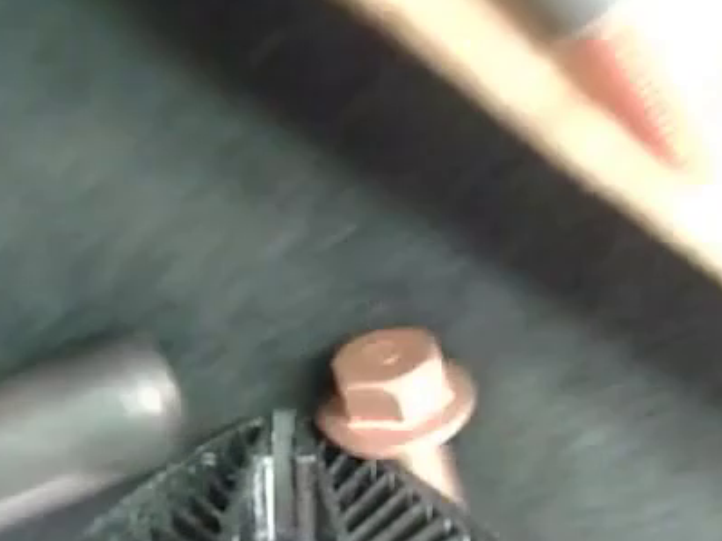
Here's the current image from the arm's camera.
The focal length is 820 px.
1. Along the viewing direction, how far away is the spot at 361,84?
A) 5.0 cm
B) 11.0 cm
B
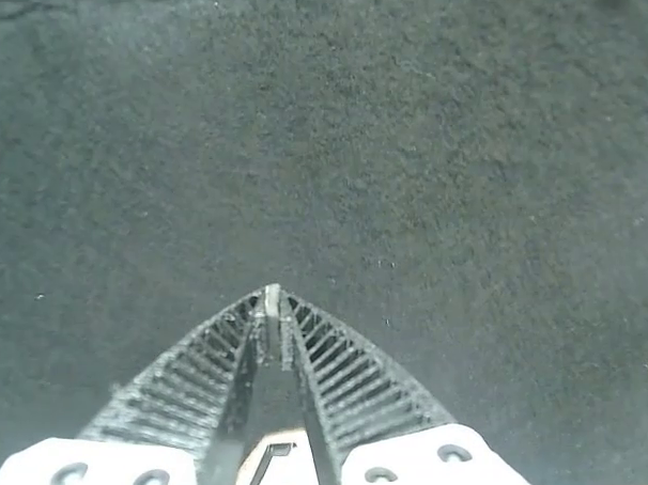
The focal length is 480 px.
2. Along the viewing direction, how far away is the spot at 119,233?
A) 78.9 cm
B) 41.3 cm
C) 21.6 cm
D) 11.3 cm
C
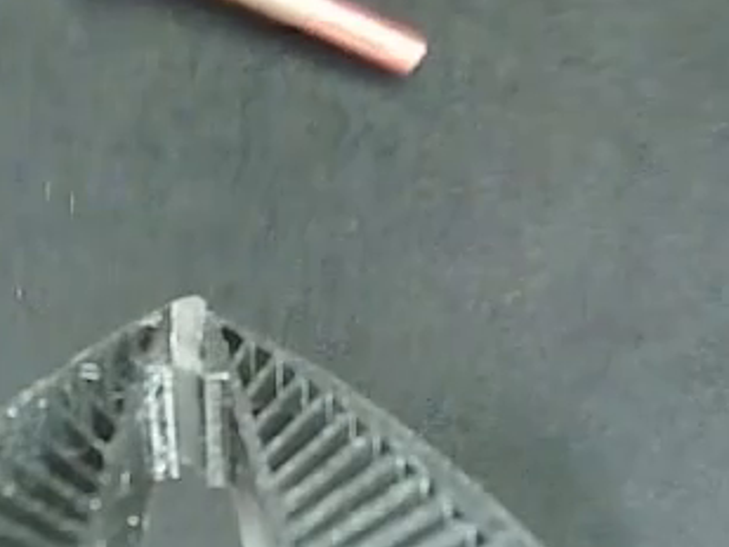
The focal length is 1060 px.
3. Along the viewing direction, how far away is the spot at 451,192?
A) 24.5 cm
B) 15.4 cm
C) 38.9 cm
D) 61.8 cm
A
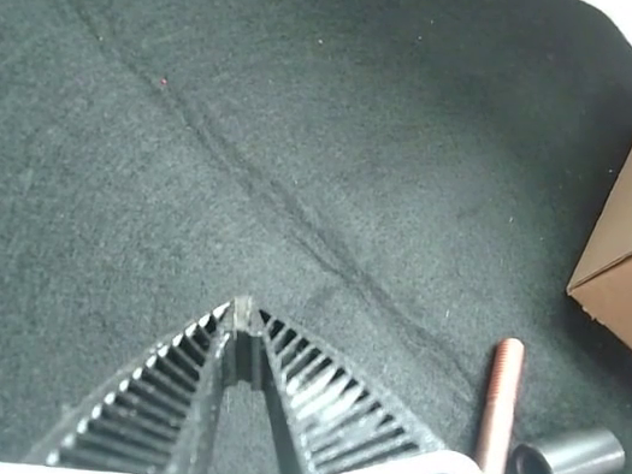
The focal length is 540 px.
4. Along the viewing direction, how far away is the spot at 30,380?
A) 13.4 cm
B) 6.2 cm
A
